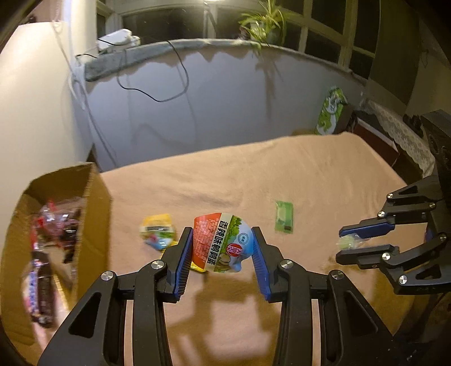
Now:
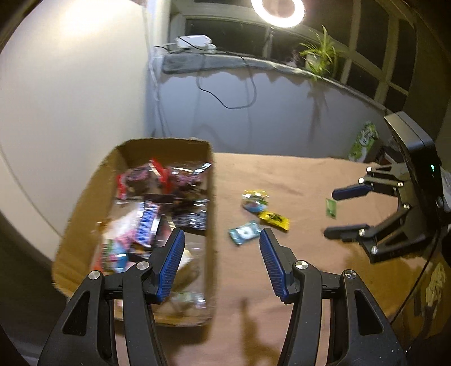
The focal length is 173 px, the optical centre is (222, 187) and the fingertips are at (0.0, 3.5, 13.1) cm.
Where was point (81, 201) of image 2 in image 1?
[3, 261]
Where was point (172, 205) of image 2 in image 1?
[64, 255]
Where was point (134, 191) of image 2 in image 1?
[43, 238]
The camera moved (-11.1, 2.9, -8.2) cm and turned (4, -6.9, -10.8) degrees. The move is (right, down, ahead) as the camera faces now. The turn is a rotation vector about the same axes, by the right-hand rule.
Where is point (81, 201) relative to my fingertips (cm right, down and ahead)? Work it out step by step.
Match in image 1: (3, 261)
Lens distortion: too large to triangulate
Estimated depth ≈ 16.6 cm
Right of the camera ≈ -17.9 cm
Down from the camera ≈ 1.7 cm
Offset = (right, down, depth) - fingertips = (-17.9, 1.7, 16.6) - (0.0, 3.5, 13.1) = (-17.9, -1.8, 3.5) cm
Would closing now pinch that exact spot? no
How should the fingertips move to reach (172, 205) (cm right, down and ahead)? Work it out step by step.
Match in image 1: (64, 255)
Lens distortion: too large to triangulate
Estimated depth ≈ 22.3 cm
Right of the camera ≈ -6.6 cm
Down from the camera ≈ 2.4 cm
Offset = (right, down, depth) - fingertips = (-6.6, 2.4, 22.3) - (0.0, 3.5, 13.1) = (-6.6, -1.1, 9.2) cm
Would closing now pinch that exact spot? no
